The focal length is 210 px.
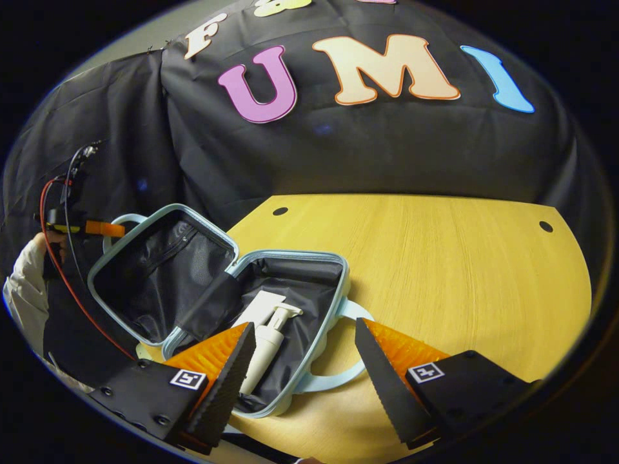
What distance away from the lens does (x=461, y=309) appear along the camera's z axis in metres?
0.244

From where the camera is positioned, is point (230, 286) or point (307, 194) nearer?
point (230, 286)

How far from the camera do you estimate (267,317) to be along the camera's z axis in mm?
316

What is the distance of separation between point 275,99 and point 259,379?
0.822m

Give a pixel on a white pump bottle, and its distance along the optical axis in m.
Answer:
(266,345), 0.258 m

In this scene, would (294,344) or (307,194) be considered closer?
(294,344)

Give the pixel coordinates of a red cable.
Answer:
(59,270)

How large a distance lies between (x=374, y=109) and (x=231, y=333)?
2.128ft

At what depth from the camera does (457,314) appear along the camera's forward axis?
9.48 inches

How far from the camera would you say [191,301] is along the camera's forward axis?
32.8cm

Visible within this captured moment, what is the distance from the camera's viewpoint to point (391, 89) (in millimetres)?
419

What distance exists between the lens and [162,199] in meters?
0.760

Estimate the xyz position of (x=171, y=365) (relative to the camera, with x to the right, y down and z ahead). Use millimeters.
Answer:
(-69, 76, 65)

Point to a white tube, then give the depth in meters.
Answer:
(260,308), 0.335 meters

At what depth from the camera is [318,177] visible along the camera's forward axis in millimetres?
701

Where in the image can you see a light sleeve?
(21, 293)

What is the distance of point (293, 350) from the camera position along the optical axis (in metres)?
0.266

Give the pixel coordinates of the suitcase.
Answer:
(302, 303)

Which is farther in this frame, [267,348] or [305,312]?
[305,312]

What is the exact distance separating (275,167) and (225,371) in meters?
0.753

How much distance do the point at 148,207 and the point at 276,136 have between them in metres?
0.644

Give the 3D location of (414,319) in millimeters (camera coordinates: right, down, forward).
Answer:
(162, 151, 263)
